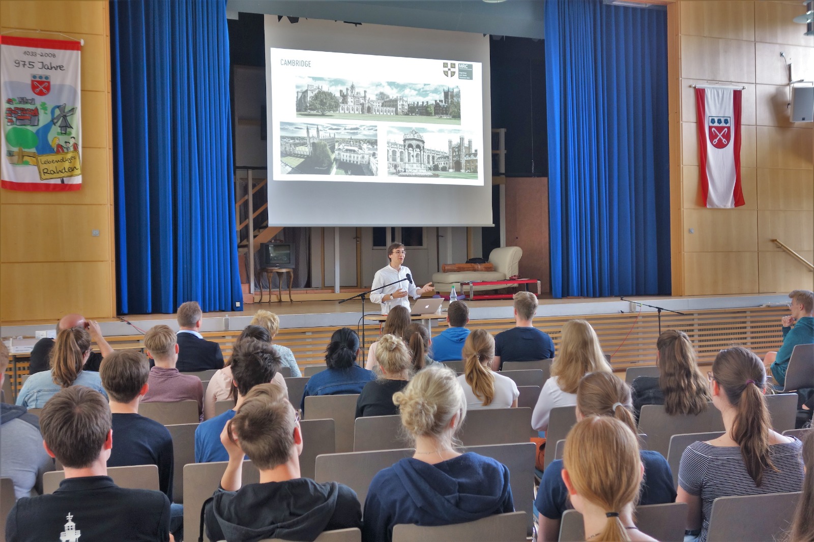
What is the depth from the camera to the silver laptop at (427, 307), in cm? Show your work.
Edges: (412, 307), (441, 305)
Actual span across the line of sight ≈ 29.4 cm
Apparent span = √((441 - 412)² + (307 - 305)²) = 29 px
Focal length ≈ 630 px
Depth = focal length × actual span / apparent span = 630 × 29.4 / 29 = 638.7 cm
